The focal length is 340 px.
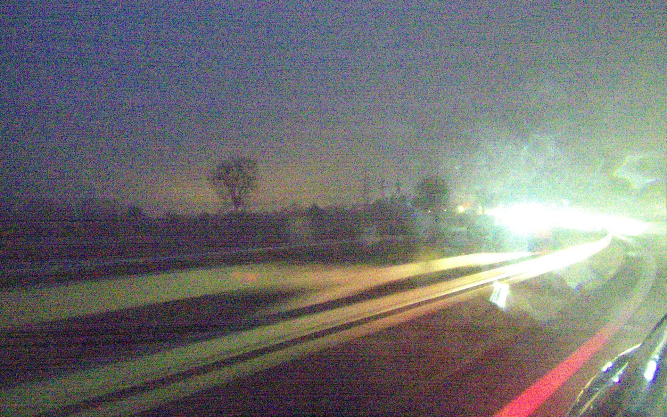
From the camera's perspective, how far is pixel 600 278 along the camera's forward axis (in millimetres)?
7850

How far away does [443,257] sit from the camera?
36.7 ft

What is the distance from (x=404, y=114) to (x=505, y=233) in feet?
63.7

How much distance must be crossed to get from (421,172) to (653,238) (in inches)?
921

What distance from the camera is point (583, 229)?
29674 millimetres

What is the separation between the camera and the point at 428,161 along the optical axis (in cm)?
243

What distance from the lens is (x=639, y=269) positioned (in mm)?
9119

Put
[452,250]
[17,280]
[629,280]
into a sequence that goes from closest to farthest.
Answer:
[17,280]
[629,280]
[452,250]

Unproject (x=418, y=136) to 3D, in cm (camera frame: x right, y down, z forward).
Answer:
(67, -49, 258)

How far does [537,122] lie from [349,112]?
56.3 inches

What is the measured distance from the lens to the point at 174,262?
733 centimetres

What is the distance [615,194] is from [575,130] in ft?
303

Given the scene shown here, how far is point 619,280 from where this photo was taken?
7.60 meters

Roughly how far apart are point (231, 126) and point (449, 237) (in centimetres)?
1369

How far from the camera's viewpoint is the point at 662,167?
7196 centimetres

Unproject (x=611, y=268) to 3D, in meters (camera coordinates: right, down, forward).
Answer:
(7.12, 1.55, 8.68)

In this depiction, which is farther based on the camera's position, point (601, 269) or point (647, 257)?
point (647, 257)

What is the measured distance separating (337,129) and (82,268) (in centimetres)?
621

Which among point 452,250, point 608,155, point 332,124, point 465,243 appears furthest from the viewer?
point 608,155

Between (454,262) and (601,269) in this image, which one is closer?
(601,269)

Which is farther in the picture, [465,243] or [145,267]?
[465,243]

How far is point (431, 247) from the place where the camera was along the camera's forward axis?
469 inches

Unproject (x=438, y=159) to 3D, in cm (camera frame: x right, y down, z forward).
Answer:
(82, -32, 256)
